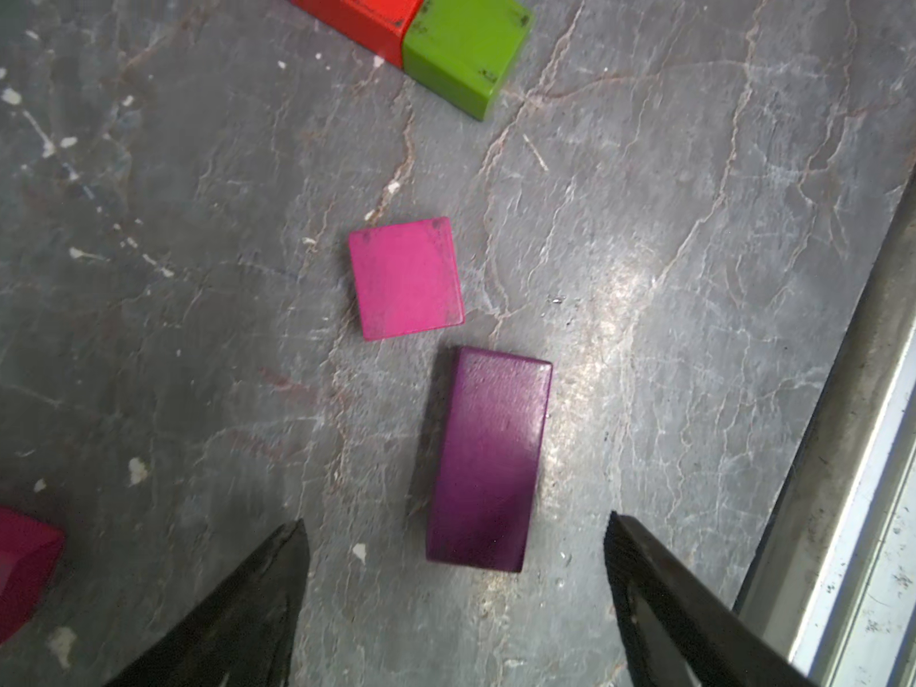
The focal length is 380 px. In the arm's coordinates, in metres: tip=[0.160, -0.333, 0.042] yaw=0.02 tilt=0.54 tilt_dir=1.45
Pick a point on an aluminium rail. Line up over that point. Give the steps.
Aluminium rail: at (891, 476)
Where the gripper would land: (453, 517)
Gap right in the image ~ 0.162 m
Gap up in the image ~ 0.002 m
Image right, in the arm's axes = (cos(yaw), sin(yaw)) = (cos(0.02), sin(0.02)) = (1.000, 0.020)
Image up, in the arm's axes = (-sin(yaw), cos(yaw)) = (-0.020, 1.000)
Move = gap right * image right + gap up * image up = 0.162 * (1.000, 0.020) + 0.002 * (-0.020, 1.000) = (0.162, 0.005) m
Goal = tip + move = (0.160, -0.333) + (0.162, 0.005) = (0.322, -0.328) m
Length of the move = sqrt(0.162**2 + 0.005**2) = 0.162 m
Lined up already (within 0.02 m)? 0.162 >= 0.02, so no
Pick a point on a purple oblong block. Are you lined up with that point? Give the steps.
Purple oblong block: at (487, 457)
Where the gripper would land: (453, 517)
Gap right in the image ~ 0.010 m
Gap up in the image ~ 0.016 m
Image right, in the arm's axes = (cos(yaw), sin(yaw)) = (cos(0.02), sin(0.02)) = (1.000, 0.020)
Image up, in the arm's axes = (-sin(yaw), cos(yaw)) = (-0.020, 1.000)
Move = gap right * image right + gap up * image up = 0.010 * (1.000, 0.020) + 0.016 * (-0.020, 1.000) = (0.010, 0.016) m
Goal = tip + move = (0.160, -0.333) + (0.010, 0.016) = (0.170, -0.317) m
Length of the move = sqrt(0.010**2 + 0.016**2) = 0.019 m
Lined up (within 0.02 m)? 0.019 < 0.02, so yes
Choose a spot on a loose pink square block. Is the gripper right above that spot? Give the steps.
Loose pink square block: at (405, 277)
Where the gripper would land: (453, 517)
Gap right in the image ~ -0.014 m
Gap up in the image ~ 0.066 m
Image right, in the arm's axes = (cos(yaw), sin(yaw)) = (cos(0.02), sin(0.02)) = (1.000, 0.020)
Image up, in the arm's axes = (-sin(yaw), cos(yaw)) = (-0.020, 1.000)
Move = gap right * image right + gap up * image up = -0.014 * (1.000, 0.020) + 0.066 * (-0.020, 1.000) = (-0.015, 0.066) m
Goal = tip + move = (0.160, -0.333) + (-0.015, 0.066) = (0.145, -0.267) m
Length of the move = sqrt((-0.015)**2 + 0.066**2) = 0.068 m
Lined up (within 0.02 m)? 0.068 >= 0.02, so no
